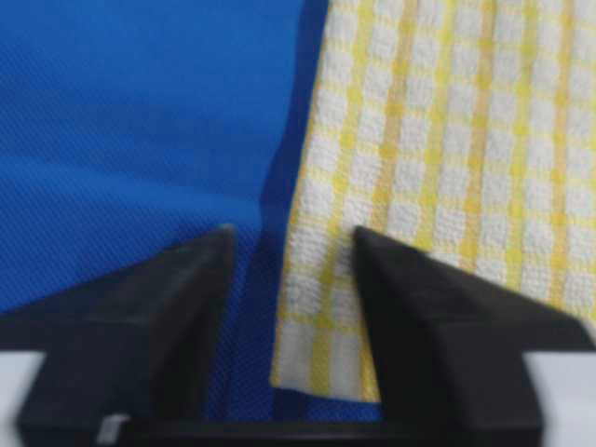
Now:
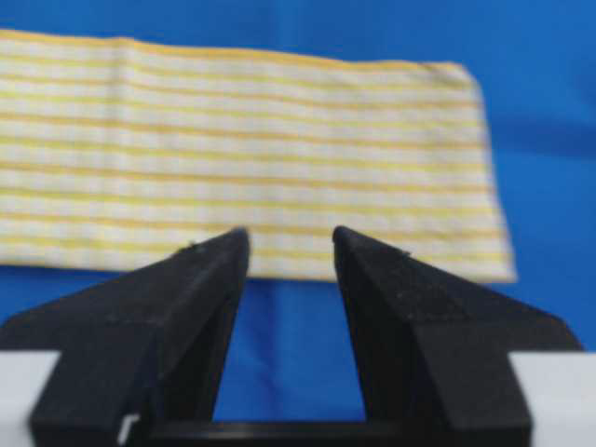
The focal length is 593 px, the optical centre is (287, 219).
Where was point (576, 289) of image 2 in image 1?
out of view
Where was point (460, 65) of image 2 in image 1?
out of view
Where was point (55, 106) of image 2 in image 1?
out of view
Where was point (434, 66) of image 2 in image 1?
out of view
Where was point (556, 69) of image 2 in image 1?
out of view
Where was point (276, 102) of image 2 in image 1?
out of view
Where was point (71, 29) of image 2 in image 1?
out of view
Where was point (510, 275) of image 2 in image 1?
out of view
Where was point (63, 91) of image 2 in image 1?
out of view
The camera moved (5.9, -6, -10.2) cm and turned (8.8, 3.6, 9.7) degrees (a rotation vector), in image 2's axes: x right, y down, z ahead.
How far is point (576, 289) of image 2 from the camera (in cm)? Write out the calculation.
Same point in image 1: out of view, so can't triangulate
Depth by eye ≈ 32.0 cm
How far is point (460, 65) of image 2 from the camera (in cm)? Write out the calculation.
Same point in image 1: out of view, so can't triangulate
Depth by eye ≈ 36.3 cm
